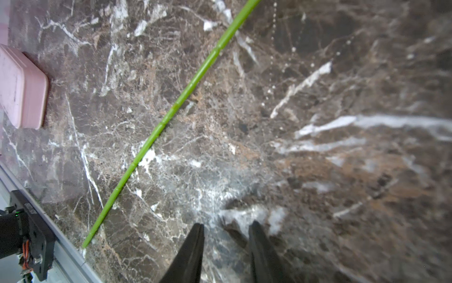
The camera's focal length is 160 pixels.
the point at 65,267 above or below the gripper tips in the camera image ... below
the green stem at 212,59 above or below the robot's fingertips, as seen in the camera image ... above
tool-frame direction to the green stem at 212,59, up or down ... up
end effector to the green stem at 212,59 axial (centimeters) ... 6.1
